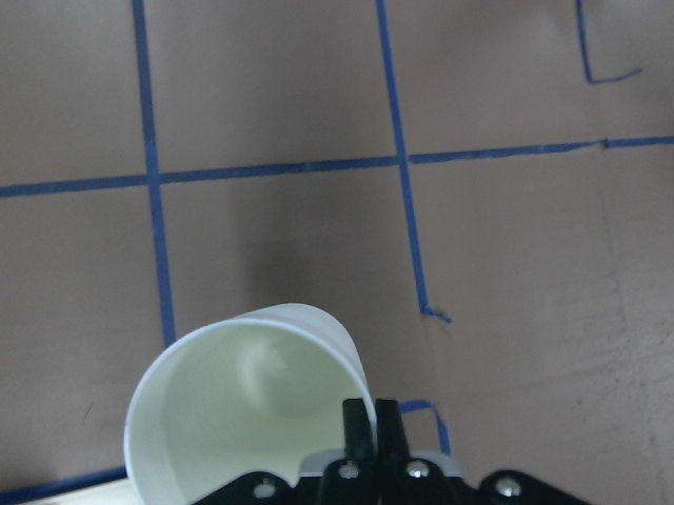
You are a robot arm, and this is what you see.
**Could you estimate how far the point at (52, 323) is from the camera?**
40.3 centimetres.

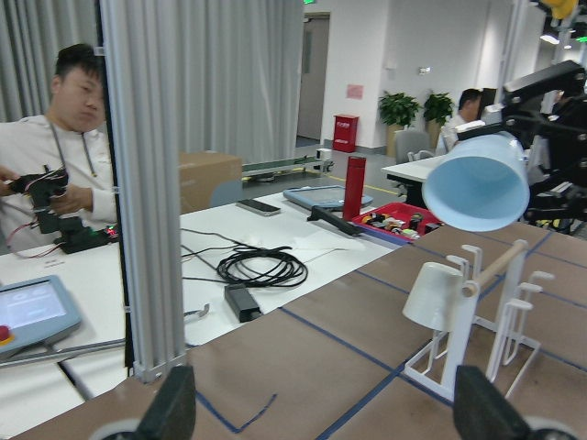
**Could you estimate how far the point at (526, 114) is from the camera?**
37.4 centimetres.

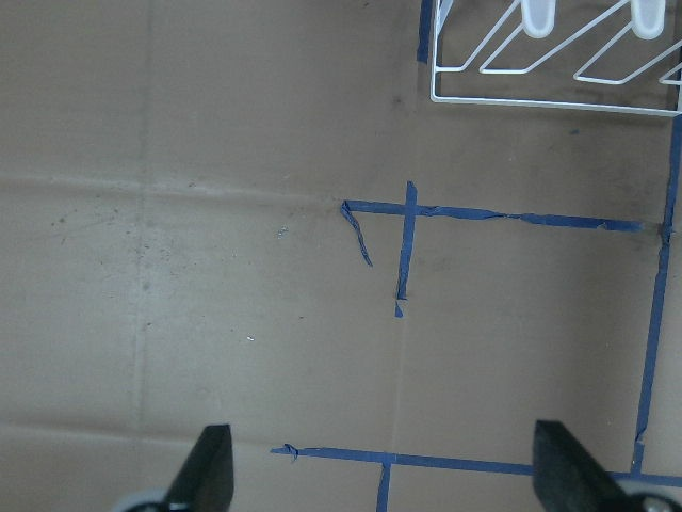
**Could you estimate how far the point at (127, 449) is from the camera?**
49.2 centimetres.

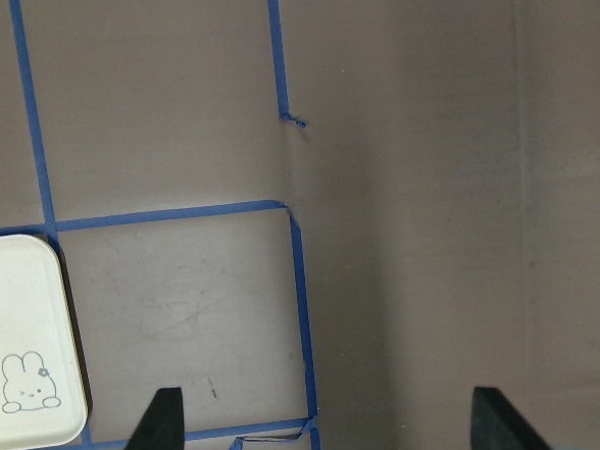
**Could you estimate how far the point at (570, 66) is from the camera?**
48.3 centimetres.

